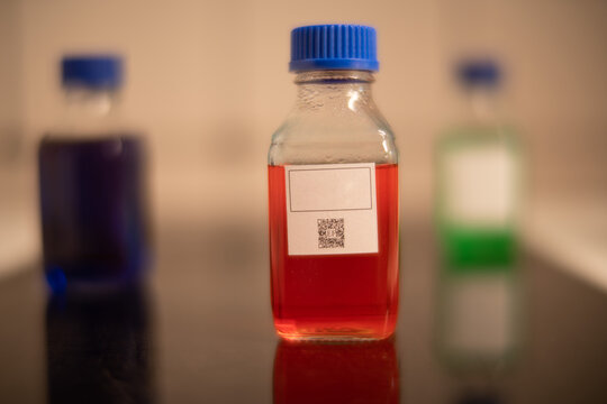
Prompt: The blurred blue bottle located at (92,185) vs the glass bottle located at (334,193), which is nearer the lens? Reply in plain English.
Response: Comparing the blurred blue bottle located at (92,185) with the glass bottle located at (334,193), the nearer to the camera is the glass bottle.

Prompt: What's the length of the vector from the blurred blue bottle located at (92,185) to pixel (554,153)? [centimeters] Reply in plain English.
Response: Measured point to point, the blurred blue bottle located at (92,185) and pixel (554,153) are 48.6 centimetres apart.

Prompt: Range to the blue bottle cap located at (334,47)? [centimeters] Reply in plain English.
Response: The distance from the camera to the blue bottle cap located at (334,47) is 59.5 centimetres.

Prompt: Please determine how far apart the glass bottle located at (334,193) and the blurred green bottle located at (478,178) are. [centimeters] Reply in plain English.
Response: The direct distance between the glass bottle located at (334,193) and the blurred green bottle located at (478,178) works out to 28.3 centimetres.

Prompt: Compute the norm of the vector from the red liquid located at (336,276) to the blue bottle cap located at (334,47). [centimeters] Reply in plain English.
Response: The Euclidean distance from the red liquid located at (336,276) to the blue bottle cap located at (334,47) measures 13.8 centimetres.

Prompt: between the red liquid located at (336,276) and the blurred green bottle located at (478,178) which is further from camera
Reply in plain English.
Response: For the red liquid located at (336,276) versus the blurred green bottle located at (478,178), the deeper object is the blurred green bottle.

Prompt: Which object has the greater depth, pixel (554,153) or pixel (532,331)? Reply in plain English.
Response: Checking pixel (554,153) against pixel (532,331), the farther from the camera turns out to be pixel (554,153).

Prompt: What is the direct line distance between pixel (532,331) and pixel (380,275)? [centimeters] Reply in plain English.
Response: Going straight from pixel (532,331) to pixel (380,275) covers 12.8 centimetres.

